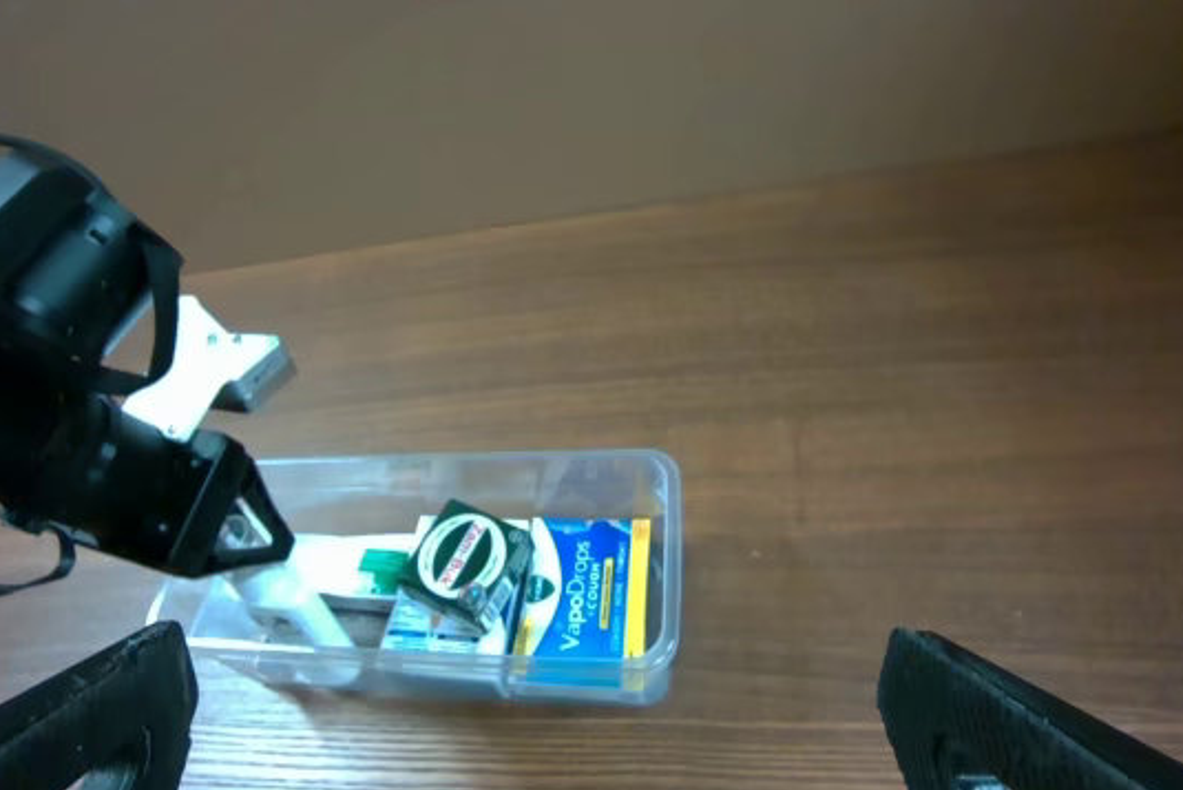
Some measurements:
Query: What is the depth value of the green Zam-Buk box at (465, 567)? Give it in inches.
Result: Looks like 17.1 inches.
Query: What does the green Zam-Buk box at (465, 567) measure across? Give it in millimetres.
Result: My estimate is 67 millimetres.
